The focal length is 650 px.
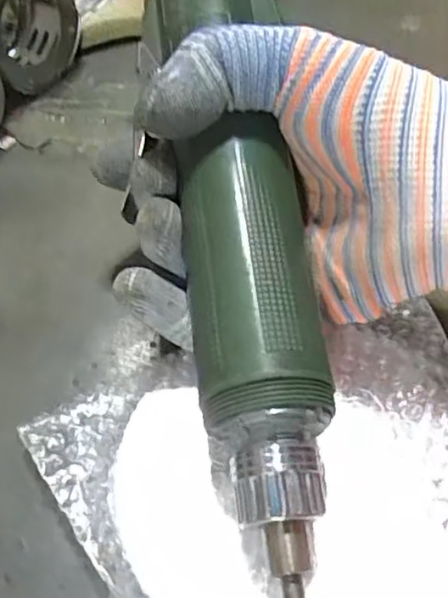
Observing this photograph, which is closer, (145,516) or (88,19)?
(145,516)

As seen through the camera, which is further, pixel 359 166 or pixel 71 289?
pixel 71 289

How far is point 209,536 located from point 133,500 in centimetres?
2.7

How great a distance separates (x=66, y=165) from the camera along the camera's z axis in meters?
0.31

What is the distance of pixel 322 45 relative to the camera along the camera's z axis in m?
0.20

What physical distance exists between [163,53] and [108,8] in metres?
0.14

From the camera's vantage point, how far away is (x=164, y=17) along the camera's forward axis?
0.819 ft

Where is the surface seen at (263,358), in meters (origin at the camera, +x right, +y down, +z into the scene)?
(0.011, 0.016, 0.176)

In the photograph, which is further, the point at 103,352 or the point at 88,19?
the point at 88,19

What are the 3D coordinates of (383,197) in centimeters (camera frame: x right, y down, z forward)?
(4.7, -3.0, 19.5)

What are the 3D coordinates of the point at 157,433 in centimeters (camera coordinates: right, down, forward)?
(-2.2, 4.4, 21.3)

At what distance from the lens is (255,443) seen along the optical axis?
17.7 centimetres

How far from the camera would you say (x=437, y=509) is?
0.20m

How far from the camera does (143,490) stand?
0.661 feet

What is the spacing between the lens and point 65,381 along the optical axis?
0.25 m

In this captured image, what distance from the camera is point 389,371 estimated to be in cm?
22.2

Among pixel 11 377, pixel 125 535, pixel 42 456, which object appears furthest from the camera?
pixel 11 377

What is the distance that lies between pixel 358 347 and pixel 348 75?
0.09m

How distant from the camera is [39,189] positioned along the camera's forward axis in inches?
12.01

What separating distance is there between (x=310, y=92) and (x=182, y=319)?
79mm

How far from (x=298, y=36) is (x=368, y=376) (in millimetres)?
109

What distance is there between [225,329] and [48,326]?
0.11m

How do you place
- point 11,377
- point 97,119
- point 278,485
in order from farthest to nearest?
point 97,119, point 11,377, point 278,485
